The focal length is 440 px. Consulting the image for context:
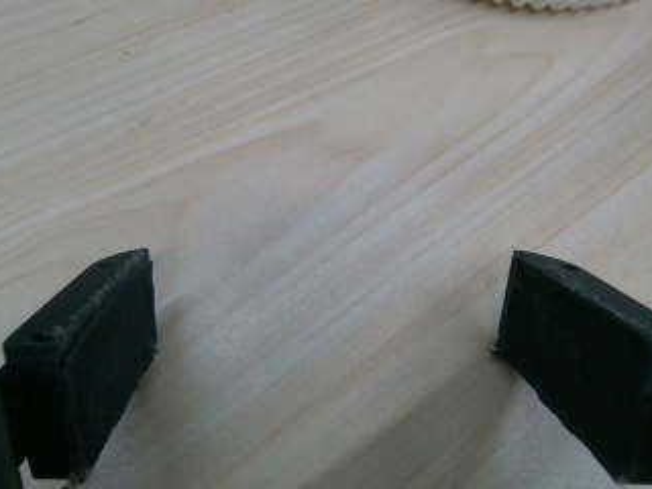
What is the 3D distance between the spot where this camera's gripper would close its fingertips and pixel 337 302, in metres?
0.008

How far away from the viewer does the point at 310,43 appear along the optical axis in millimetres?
157

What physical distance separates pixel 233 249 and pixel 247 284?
0.43 inches

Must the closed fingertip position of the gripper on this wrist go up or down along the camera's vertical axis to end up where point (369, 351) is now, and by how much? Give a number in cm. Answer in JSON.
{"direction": "down", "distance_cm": 1.9}

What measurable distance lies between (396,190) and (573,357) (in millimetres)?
67

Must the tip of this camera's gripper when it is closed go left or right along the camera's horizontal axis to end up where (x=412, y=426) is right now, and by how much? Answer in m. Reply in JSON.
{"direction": "right", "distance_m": 0.020}

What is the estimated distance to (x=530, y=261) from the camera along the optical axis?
0.290 feet

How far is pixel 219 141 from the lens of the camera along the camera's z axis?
134 millimetres

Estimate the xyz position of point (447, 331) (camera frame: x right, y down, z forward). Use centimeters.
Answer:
(3.0, 2.2, 11.4)

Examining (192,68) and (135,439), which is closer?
(135,439)

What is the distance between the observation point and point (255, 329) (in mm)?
109

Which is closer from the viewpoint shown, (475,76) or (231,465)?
(231,465)

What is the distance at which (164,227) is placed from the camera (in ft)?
0.391

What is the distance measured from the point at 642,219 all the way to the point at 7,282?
0.177m

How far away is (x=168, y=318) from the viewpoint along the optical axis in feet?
0.355

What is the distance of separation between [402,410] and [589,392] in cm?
4.0

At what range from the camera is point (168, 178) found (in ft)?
0.414

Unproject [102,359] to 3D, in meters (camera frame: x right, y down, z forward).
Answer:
(-0.035, 0.018, 0.066)

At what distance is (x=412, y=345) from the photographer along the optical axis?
0.111 metres

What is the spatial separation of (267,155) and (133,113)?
46 millimetres

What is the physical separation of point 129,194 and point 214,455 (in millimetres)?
74

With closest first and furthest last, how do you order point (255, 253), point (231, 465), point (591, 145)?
point (231, 465) → point (255, 253) → point (591, 145)

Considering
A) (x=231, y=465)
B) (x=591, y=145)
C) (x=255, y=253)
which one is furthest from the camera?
(x=591, y=145)

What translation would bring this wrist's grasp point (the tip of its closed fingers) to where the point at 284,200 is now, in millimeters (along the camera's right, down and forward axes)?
(-12, -20, 13)

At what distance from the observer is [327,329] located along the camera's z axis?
111mm

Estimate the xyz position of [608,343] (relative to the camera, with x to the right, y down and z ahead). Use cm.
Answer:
(4.4, 1.5, 7.2)
